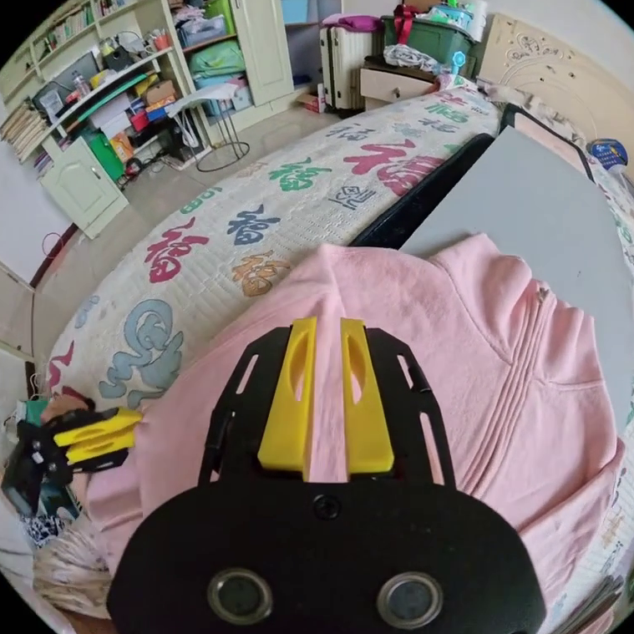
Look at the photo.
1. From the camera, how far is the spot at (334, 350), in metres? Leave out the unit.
0.227
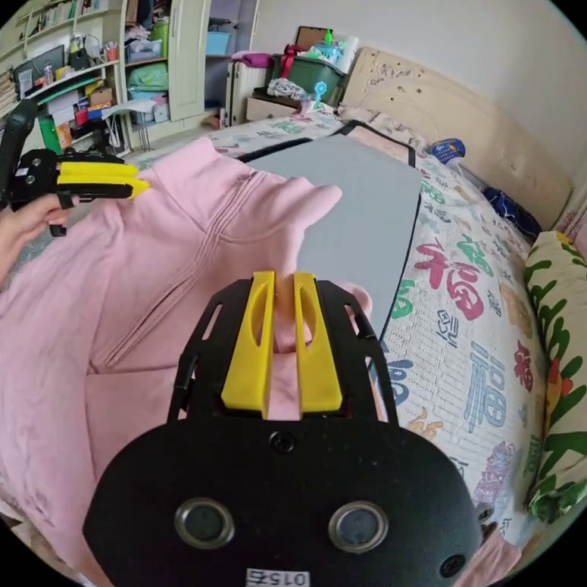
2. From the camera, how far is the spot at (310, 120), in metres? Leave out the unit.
1.122
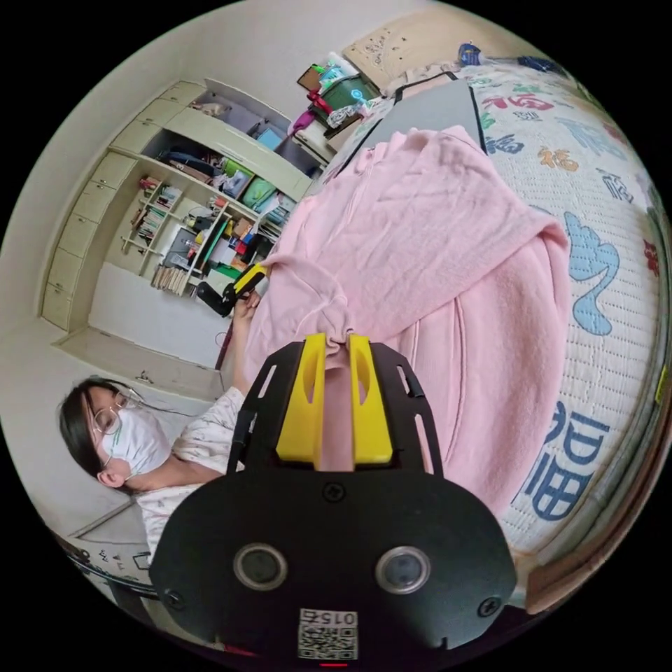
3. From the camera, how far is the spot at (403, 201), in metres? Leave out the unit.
0.273
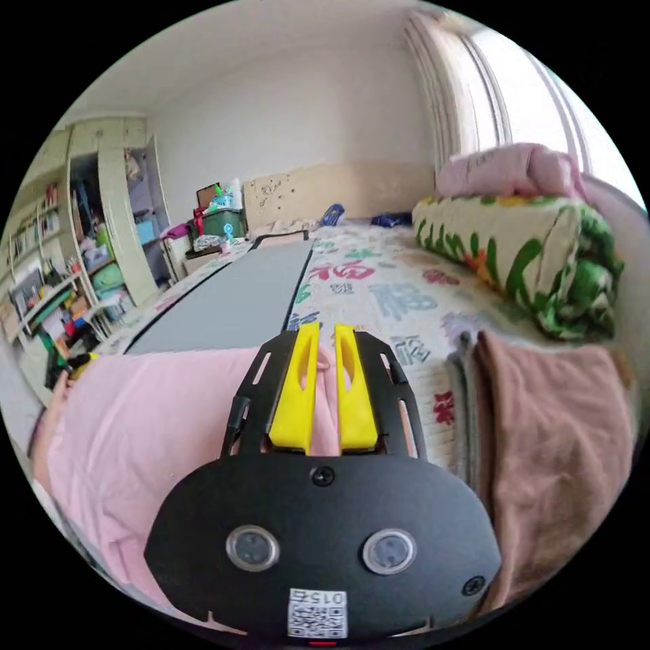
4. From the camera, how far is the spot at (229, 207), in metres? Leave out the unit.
1.842
